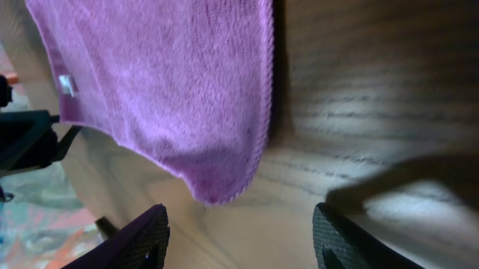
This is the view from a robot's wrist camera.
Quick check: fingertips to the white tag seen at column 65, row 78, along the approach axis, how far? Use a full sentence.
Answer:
The gripper's remaining advance to be level with the white tag seen at column 65, row 78 is 18.8 cm.
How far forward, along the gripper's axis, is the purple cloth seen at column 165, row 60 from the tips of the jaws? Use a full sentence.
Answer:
Counting only the direction the gripper points, the purple cloth seen at column 165, row 60 is ahead of the jaw tips by 5.8 cm.
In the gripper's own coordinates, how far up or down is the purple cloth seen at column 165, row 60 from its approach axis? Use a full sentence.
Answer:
The gripper's vertical error to the purple cloth seen at column 165, row 60, expressed in its own frame, is 5.4 cm up.
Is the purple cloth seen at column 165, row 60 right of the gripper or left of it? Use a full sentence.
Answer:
In this image, the purple cloth seen at column 165, row 60 sits on the gripper's left.
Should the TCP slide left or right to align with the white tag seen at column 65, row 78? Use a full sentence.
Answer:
In this image, the white tag seen at column 65, row 78 sits on the gripper's left.
